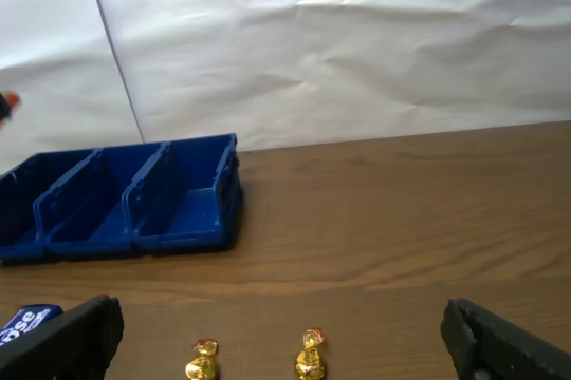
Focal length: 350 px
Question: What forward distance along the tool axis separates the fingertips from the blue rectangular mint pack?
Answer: 5.5 inches

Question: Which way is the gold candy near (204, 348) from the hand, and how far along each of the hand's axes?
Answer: Left by 2.6 inches, down by 6.4 inches, forward by 4.2 inches

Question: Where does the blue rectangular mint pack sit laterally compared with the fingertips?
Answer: Left by 8.9 inches

